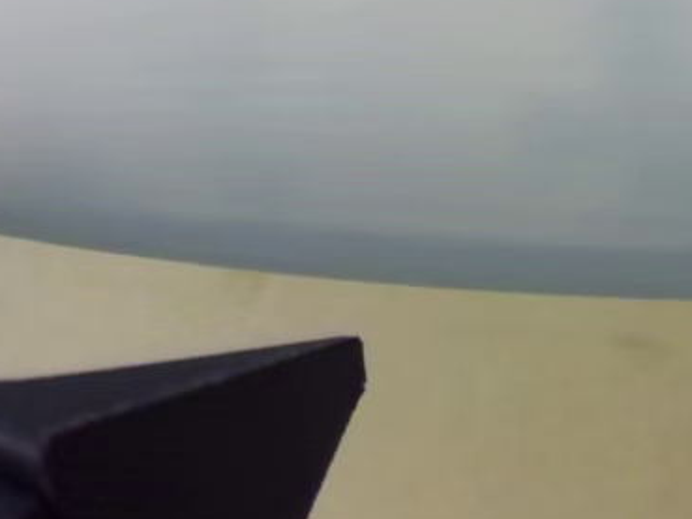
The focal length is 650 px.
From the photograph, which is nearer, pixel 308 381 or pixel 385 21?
pixel 308 381

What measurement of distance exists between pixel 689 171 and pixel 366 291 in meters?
0.276

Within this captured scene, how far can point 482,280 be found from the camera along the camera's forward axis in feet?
2.087

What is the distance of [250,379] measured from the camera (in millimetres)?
82

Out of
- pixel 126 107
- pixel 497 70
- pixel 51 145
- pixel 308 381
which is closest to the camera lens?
pixel 308 381

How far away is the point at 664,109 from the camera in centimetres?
43.1

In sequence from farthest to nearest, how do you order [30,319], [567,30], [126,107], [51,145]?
[51,145], [126,107], [30,319], [567,30]

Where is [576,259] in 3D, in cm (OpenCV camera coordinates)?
(21.4, 0.1, 57.4)

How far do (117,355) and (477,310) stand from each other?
0.957 ft

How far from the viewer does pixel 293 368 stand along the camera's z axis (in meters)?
0.092

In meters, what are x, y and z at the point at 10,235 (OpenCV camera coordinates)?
(-0.546, -0.022, 0.928)

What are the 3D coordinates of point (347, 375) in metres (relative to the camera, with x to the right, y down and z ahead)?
(0.000, 0.020, 0.109)

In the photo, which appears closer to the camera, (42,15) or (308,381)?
(308,381)

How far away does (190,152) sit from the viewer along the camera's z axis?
641 millimetres

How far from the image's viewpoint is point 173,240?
0.765m

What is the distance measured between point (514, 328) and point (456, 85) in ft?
0.633

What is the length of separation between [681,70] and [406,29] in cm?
20.9

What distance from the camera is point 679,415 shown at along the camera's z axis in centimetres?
34.9

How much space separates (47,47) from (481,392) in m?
0.547

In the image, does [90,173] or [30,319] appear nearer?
[30,319]

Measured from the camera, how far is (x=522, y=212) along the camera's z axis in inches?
21.82

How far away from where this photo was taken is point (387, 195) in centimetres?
59.4

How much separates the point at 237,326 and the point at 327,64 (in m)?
0.218
